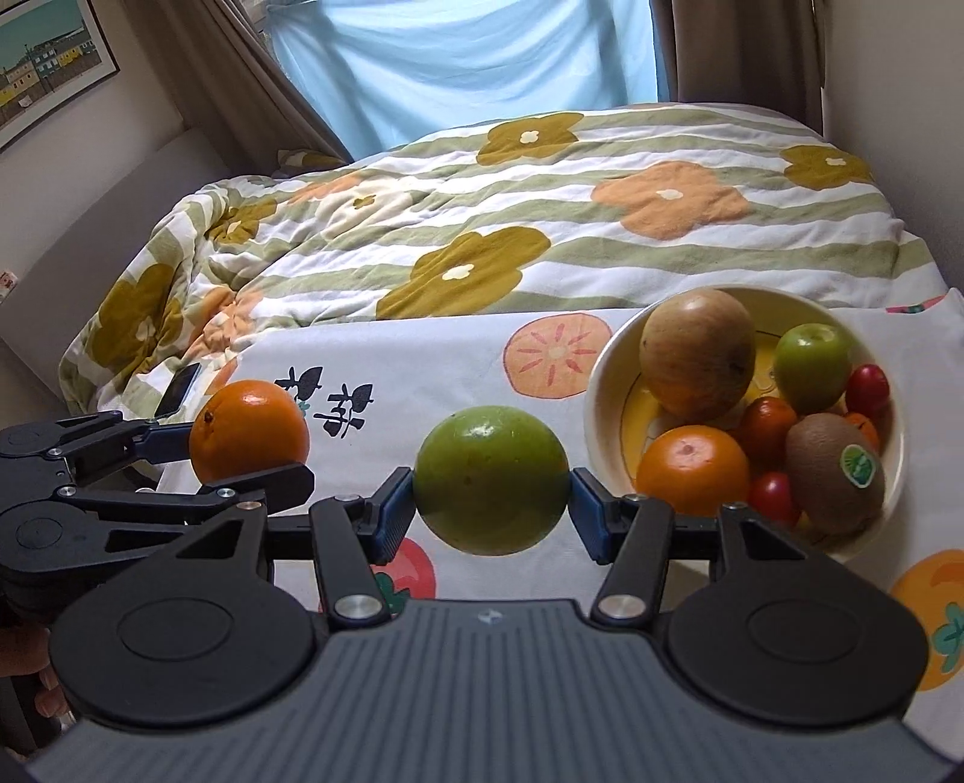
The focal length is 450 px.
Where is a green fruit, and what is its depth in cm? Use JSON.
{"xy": [490, 471], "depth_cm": 11.9}
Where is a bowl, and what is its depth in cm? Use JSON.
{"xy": [624, 417], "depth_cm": 26.5}
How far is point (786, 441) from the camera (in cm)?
18.9
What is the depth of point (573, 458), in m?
0.266
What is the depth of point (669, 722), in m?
0.035
